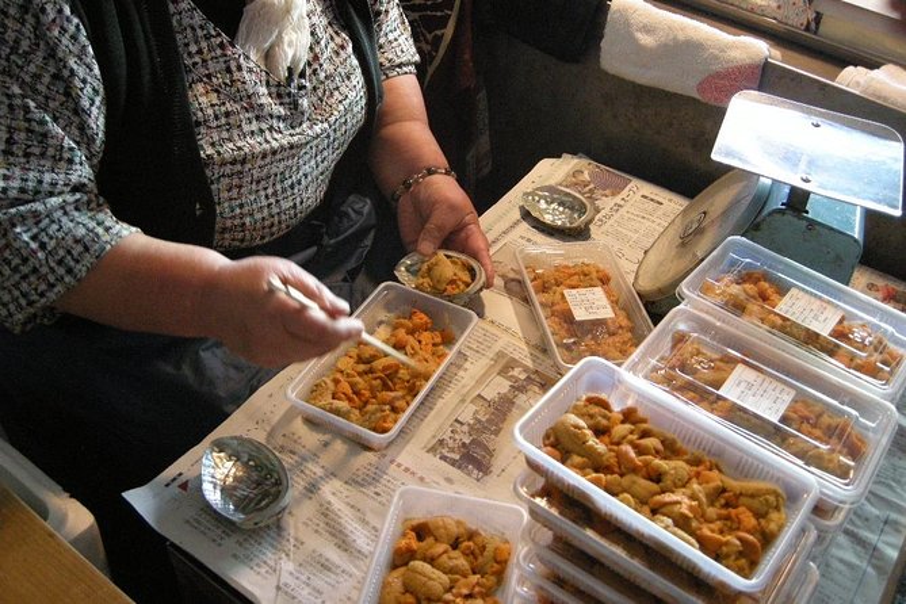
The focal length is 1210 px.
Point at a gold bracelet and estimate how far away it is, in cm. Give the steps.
Position in the image: (417, 180)
Edges: (390, 195), (448, 168)
Size in pixels = √((448 − 390)² + (195 − 168)²) = 64 px
True size ≈ 6.0 cm
Distance from the camera = focal length × true size ÷ size in pixels = 1210 × 6.0 ÷ 64 = 113.4 cm
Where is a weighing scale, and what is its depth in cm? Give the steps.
Position in the image: (783, 191)
Edges: (639, 264), (897, 134)
Size in pixels = √((897 − 639)² + (264 − 134)²) = 289 px
True size ≈ 23.5 cm
Distance from the camera = focal length × true size ÷ size in pixels = 1210 × 23.5 ÷ 289 = 98.4 cm
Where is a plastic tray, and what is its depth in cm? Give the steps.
Position in the image: (694, 439)
Edges: (542, 398), (794, 536)
Size in pixels = √((794 − 542)² + (536 − 398)²) = 287 px
True size ≈ 19.2 cm
Distance from the camera = focal length × true size ÷ size in pixels = 1210 × 19.2 ÷ 287 = 80.9 cm
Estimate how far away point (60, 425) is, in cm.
99.5
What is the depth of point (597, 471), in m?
0.774
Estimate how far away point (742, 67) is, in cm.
113.2
